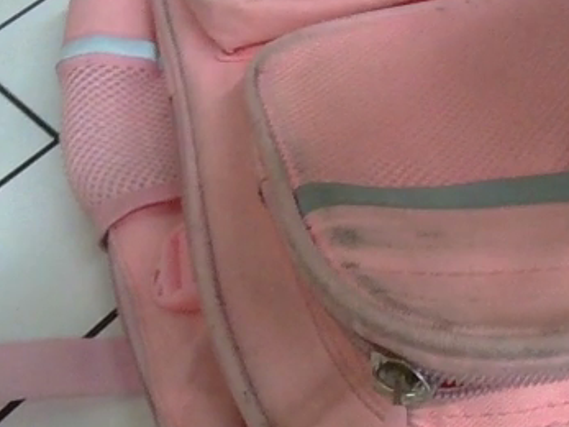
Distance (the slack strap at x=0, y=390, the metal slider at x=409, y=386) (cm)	20
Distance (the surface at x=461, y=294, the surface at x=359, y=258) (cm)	2
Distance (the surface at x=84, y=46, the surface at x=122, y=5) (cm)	3
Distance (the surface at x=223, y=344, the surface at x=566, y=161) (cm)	9
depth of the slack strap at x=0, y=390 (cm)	26
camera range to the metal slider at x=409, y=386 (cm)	11
